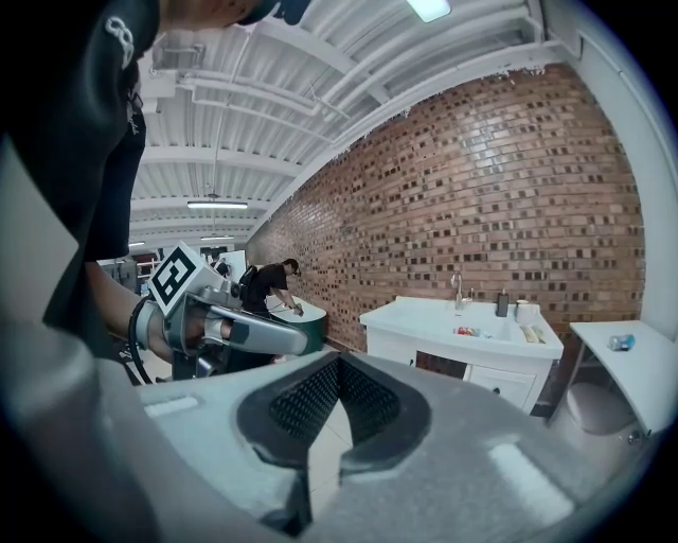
Query: Say which is nearer to the lens: the spot at (216, 175) or the spot at (259, 191).
Result: Pretty sure it's the spot at (216, 175).
Query: So how far is the spot at (440, 364) from the spot at (430, 216)?
Result: Roughly 0.97 metres in a straight line.
Query: Could you work out the distance between the spot at (317, 259) and the spot at (464, 234)?
Result: About 1.74 metres, straight-line.
Query: Camera-to-spot at (464, 234) range?
Result: Around 0.89 metres.
Query: What's the 3D distance the spot at (395, 272) to the spot at (216, 175)?
Result: It comes to 3.35 metres.
Query: Let me know whether the spot at (317, 259) is farther from the camera than 3 metres.
Result: No
Query: Judging by depth only, is the spot at (395, 272) nearer to the viewer than the spot at (430, 216)?
Result: No
